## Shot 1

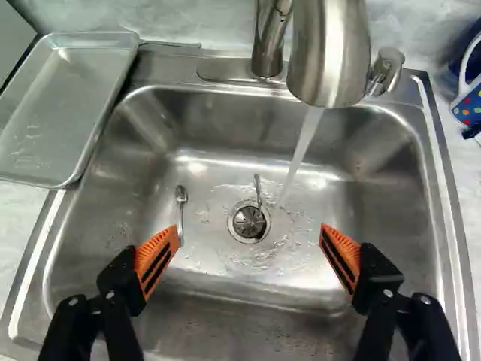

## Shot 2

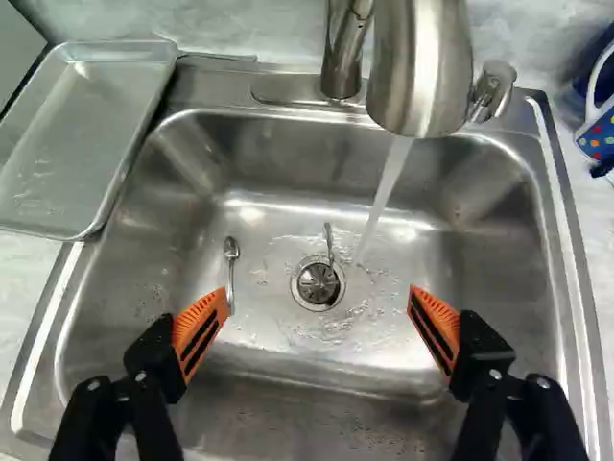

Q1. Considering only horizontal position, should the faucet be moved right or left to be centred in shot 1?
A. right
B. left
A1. B. left

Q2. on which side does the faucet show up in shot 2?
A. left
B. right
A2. B. right

